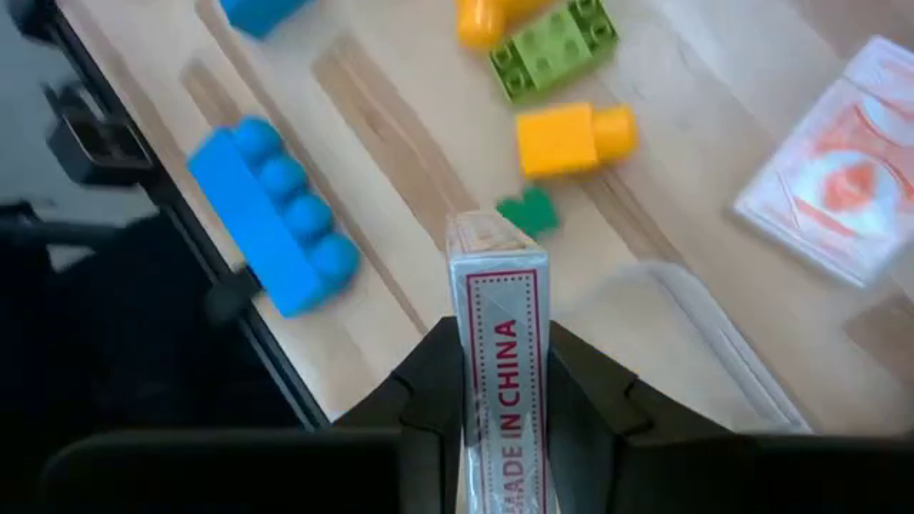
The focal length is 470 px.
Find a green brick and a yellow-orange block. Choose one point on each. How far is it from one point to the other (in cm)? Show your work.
Green brick: at (557, 49), depth ≈ 24.1 cm
Yellow-orange block: at (573, 136), depth ≈ 23.2 cm
Gap in the image plane ≈ 4.8 cm
Depth gap = 24.1 - 23.2 = 0.9 cm
Total distance = √(gap in the image plane² + depth gap²) = √(4.8² + 0.9²) = 4.9 cm
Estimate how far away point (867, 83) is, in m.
0.20
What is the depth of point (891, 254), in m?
0.21
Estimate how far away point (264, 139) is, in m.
0.30
